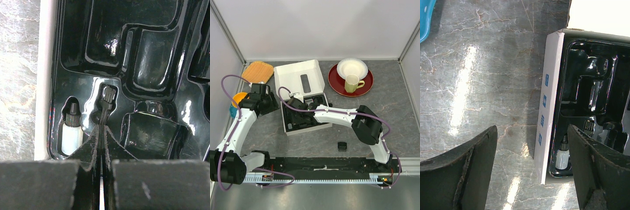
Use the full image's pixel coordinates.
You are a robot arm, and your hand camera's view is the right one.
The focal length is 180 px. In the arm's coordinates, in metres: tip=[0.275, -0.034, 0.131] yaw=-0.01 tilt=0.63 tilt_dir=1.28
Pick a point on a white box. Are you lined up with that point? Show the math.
White box: at (547, 111)
Going straight down, the gripper lands at: (516, 98)
Offset right in the picture ≈ 0.033 m
Offset up in the picture ≈ -0.008 m
Picture right, in the arm's axes = (cos(yaw), sin(yaw)) = (cos(-0.01), sin(-0.01)) = (1.000, -0.010)
Picture up, in the arm's axes = (-sin(yaw), cos(yaw)) = (0.010, 1.000)
Move = offset right × picture right + offset up × picture up = 0.033 × (1.000, -0.010) + (-0.008) × (0.010, 1.000) = (0.033, -0.008) m
New position = tip + move = (0.275, -0.034) + (0.033, -0.008) = (0.308, -0.042) m
Length of the move = √(0.033² + (-0.008)²) = 0.034 m
Lined up (within 0.02 m)? 0.034 ≥ 0.02, so no
